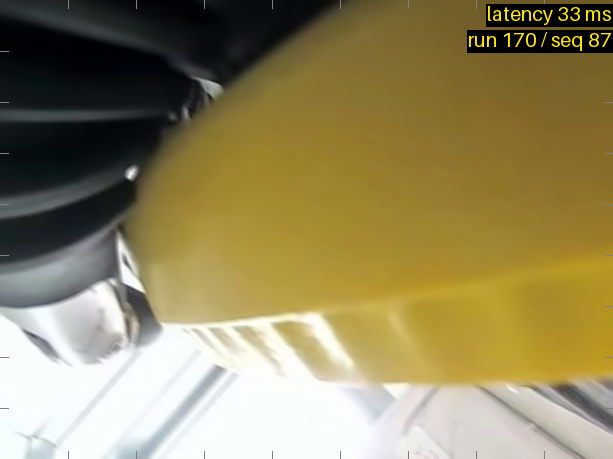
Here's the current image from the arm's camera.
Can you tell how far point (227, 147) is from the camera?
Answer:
About 6.3 cm.
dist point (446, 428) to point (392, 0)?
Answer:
About 85.1 cm.
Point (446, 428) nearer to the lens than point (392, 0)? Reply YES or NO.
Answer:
NO.
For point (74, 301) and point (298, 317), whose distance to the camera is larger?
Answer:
Point (74, 301).
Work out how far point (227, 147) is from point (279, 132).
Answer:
About 0.8 cm.
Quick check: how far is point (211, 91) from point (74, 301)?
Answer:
About 6.8 cm.
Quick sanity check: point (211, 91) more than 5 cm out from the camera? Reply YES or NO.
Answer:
YES.
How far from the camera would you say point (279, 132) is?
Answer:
About 6.3 cm.
